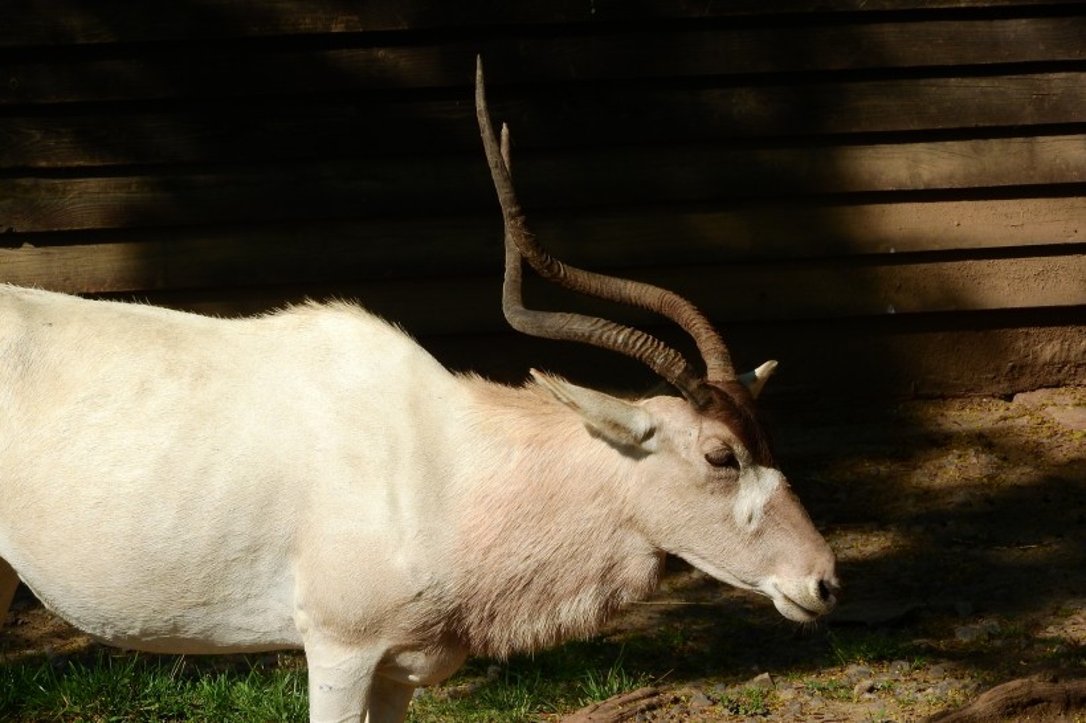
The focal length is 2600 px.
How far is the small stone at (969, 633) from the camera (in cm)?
1201.6
